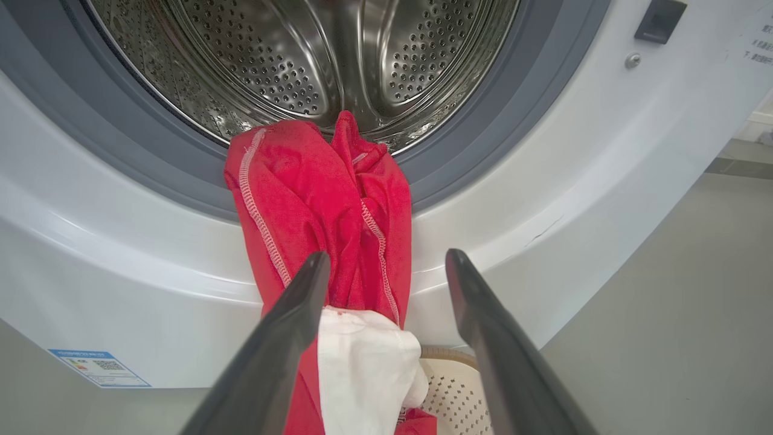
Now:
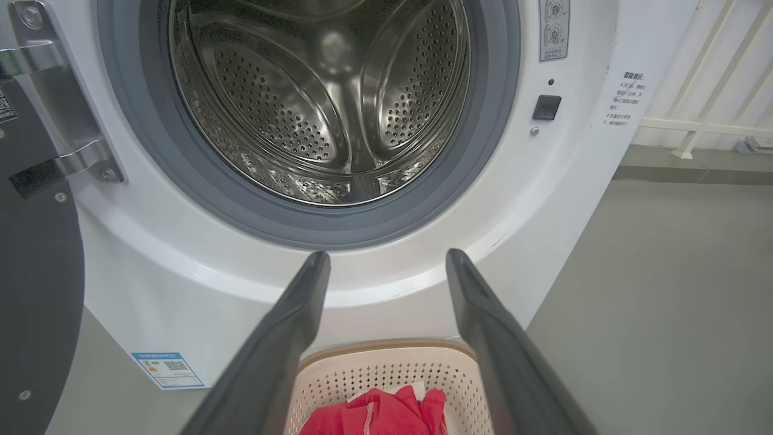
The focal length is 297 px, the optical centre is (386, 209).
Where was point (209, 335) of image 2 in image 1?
[139, 335]
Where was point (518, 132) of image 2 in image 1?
[605, 61]
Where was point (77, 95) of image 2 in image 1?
out of view
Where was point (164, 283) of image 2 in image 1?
[57, 271]
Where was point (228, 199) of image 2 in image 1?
[127, 151]
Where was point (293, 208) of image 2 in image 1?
hidden
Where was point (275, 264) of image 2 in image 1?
[216, 252]
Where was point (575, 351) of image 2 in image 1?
[596, 358]
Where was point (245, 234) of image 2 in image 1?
[164, 207]
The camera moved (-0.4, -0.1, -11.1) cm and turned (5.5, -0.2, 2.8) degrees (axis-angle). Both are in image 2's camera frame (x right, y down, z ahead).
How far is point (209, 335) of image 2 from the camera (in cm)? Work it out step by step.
Match in image 1: (139, 335)
Lens distortion: too large to triangulate
Estimated depth ≈ 38.0 cm
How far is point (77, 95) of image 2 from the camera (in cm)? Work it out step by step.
Match in image 1: out of view, so can't triangulate
Estimated depth ≈ 20.9 cm
